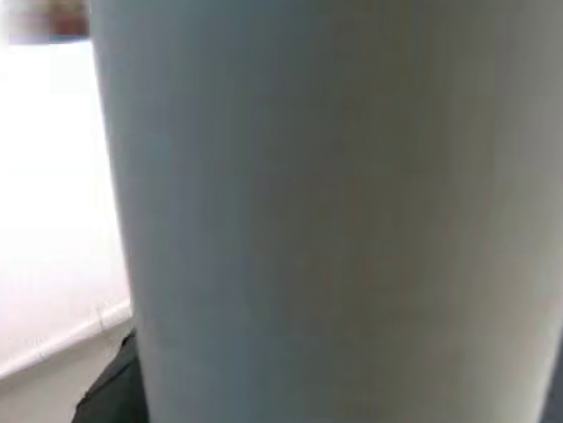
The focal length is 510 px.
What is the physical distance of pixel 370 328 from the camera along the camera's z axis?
0.05 m

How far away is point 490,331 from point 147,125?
37mm

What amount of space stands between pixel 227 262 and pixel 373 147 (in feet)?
0.05

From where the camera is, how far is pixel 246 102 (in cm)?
4.1

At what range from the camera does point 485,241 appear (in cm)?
4.6

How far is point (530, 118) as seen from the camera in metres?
0.04

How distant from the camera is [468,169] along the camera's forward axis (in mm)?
43

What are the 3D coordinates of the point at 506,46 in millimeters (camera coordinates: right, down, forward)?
(17, -12, 40)

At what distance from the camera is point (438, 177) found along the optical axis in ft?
0.14

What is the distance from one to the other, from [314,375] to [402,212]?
18mm

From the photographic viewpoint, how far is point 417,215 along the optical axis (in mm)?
43

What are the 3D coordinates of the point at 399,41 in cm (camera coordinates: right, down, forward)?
(0.9, -1.2, 3.9)

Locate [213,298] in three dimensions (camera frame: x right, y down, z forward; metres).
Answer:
(-0.006, 0.008, 0.048)

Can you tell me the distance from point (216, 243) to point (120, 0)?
0.85 inches

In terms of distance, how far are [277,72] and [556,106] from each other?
2.3cm

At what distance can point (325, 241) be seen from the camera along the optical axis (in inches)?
1.74

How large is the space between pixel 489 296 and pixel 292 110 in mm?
25

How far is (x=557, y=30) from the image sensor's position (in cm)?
4.1
